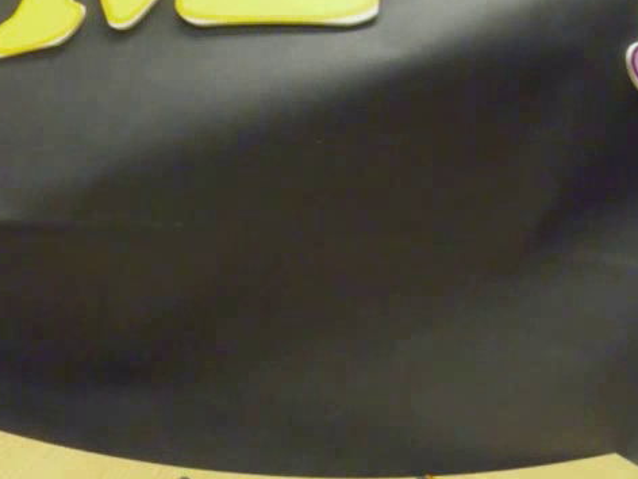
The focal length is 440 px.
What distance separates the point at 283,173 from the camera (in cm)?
27.4

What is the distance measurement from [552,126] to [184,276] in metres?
0.29

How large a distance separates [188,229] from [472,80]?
8.91 inches

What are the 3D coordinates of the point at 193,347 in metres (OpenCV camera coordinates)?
(-0.088, 0.084, 0.282)

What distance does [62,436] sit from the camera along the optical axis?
0.920 ft

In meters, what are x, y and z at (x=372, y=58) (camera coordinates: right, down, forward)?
(0.036, -0.140, 0.267)

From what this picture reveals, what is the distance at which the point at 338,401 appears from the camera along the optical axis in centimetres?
29.0

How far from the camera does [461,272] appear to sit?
0.29 m

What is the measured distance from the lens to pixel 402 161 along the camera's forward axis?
278mm

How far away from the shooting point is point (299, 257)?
0.922ft

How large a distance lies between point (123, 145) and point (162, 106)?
0.131ft

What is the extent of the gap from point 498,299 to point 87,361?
311mm

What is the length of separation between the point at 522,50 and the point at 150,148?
27.7cm

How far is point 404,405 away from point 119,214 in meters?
0.26

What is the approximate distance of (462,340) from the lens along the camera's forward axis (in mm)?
291

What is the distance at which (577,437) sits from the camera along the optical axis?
0.976ft

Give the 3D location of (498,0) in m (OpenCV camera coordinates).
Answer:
(0.136, -0.215, 0.262)

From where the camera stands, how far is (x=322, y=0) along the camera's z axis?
26.7 cm
